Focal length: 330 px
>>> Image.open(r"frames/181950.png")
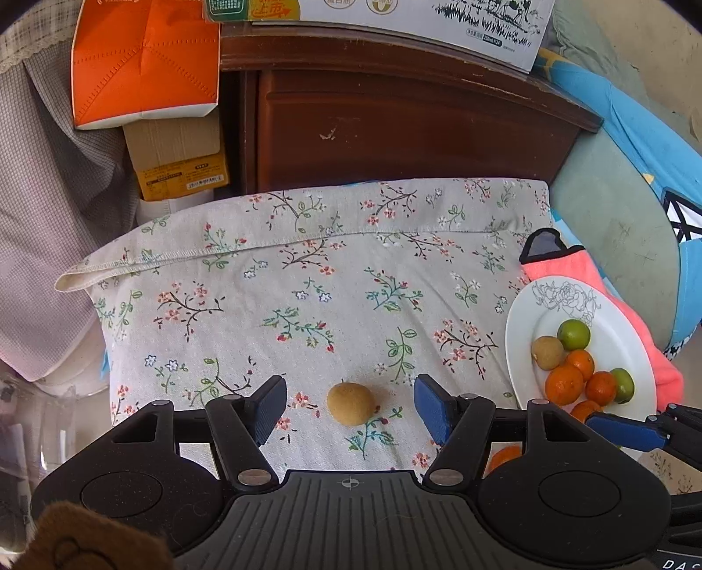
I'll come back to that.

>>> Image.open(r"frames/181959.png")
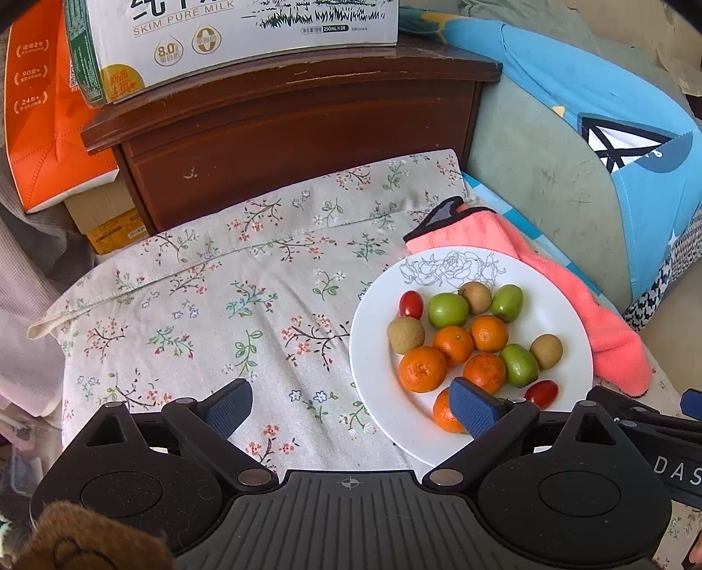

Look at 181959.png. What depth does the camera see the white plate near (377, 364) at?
~23.7 centimeters.

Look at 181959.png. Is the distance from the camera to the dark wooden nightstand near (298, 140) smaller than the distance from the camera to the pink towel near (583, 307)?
No.

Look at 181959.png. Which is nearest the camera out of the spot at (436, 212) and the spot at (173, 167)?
The spot at (173, 167).

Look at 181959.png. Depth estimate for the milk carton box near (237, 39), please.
~24.1 centimeters.

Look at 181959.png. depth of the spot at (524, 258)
~29.0 centimeters.

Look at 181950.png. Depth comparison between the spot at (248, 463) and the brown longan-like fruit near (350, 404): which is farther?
The brown longan-like fruit near (350, 404).

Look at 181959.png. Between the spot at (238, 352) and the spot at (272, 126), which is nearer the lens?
The spot at (238, 352).

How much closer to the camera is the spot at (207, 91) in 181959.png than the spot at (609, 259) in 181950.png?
14.3 centimeters.

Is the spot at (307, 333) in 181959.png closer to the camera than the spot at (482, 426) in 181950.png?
No.

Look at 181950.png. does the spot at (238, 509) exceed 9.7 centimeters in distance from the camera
No.

